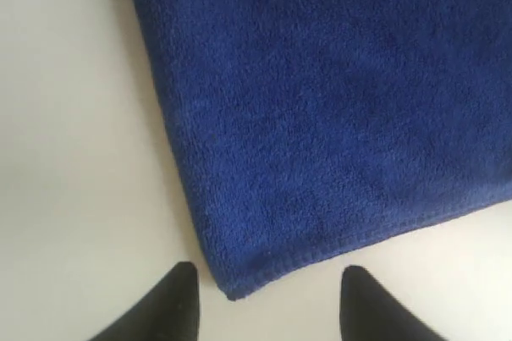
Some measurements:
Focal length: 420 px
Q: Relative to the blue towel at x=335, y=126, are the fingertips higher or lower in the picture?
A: Lower
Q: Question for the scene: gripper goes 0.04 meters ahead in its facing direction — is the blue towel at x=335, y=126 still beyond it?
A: Yes
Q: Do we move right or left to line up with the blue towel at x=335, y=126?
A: right
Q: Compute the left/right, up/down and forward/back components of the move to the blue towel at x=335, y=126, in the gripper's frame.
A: Right: 0.029 meters; up: 0.034 meters; forward: 0.072 meters
